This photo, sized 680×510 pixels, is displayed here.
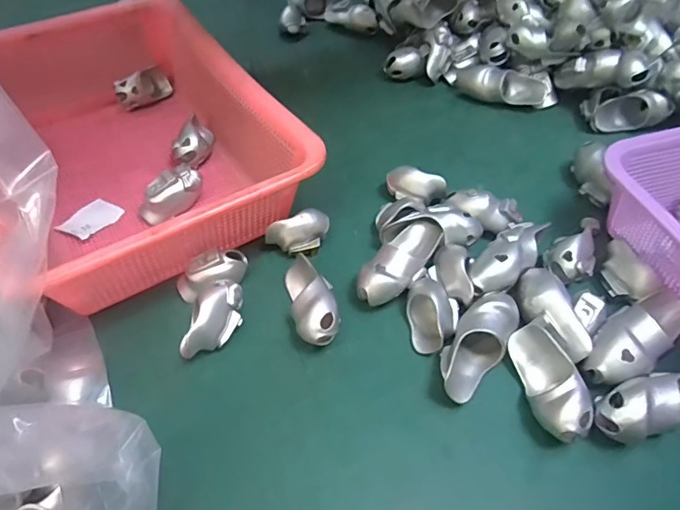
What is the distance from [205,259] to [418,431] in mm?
206

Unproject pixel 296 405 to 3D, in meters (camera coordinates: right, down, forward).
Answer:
(-0.031, 0.108, 0.342)

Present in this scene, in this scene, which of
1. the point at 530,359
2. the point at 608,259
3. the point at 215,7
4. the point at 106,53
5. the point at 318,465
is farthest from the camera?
the point at 215,7

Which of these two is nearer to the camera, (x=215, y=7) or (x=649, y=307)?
(x=649, y=307)

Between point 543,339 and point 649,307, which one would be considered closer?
point 543,339

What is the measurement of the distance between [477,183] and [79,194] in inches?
15.53

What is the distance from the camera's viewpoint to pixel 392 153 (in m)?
0.522

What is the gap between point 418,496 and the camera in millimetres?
305

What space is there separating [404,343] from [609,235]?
0.226 m

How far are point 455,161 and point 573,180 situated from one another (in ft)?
0.386

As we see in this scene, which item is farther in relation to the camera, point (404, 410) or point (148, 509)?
point (404, 410)

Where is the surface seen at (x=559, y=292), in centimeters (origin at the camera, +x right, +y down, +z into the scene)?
(16.5, 2.8, 36.4)

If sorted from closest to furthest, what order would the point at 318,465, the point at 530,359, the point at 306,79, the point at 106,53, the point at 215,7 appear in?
1. the point at 318,465
2. the point at 530,359
3. the point at 106,53
4. the point at 306,79
5. the point at 215,7

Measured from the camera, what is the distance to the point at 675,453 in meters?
0.324

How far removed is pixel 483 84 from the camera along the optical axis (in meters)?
0.552

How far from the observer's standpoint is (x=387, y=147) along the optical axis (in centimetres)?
52.9

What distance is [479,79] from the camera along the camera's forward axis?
557mm

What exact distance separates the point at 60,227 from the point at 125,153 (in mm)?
106

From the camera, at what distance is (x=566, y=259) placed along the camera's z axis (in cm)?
39.1

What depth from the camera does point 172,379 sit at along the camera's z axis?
35.1cm

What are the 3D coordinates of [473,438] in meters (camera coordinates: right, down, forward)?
(0.091, 0.125, 0.329)

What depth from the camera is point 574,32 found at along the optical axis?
49.8 cm

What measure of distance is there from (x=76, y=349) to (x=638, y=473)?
0.399m
